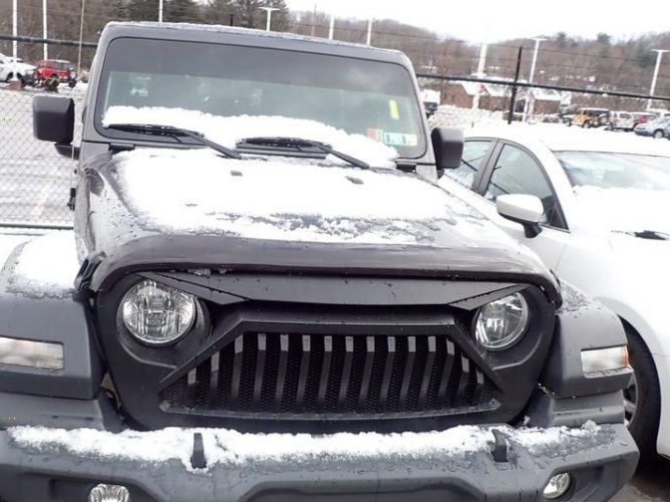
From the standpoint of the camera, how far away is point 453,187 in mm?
4218

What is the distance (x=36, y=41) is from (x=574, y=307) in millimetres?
6301

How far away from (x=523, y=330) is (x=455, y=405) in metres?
0.34

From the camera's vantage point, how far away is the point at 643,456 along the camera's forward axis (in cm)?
345

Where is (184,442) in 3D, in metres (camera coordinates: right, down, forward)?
(-0.43, 0.54, 1.85)

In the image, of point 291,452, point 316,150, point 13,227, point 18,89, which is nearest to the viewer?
point 291,452

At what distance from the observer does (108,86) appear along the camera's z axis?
327 centimetres

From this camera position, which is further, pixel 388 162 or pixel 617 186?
pixel 617 186

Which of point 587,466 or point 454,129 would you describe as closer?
point 587,466

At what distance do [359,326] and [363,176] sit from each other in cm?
117

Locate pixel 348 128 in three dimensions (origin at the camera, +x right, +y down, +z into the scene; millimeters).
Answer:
(65, -621, 3452)

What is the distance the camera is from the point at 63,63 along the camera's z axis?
14.5 m

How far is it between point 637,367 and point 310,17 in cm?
1607

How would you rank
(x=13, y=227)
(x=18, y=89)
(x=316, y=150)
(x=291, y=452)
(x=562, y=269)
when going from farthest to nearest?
(x=18, y=89) → (x=13, y=227) → (x=562, y=269) → (x=316, y=150) → (x=291, y=452)

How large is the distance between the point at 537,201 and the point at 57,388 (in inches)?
114

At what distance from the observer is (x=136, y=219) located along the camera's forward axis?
2.08 m

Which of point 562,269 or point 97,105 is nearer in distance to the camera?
point 97,105

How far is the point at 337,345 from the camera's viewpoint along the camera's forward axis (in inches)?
79.5

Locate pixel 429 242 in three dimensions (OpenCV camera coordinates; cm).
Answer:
(30, -3, 217)

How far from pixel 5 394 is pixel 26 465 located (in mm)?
250

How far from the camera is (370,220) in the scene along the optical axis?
2.30m

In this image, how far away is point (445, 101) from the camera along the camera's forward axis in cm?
1353

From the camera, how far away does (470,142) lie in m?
5.62
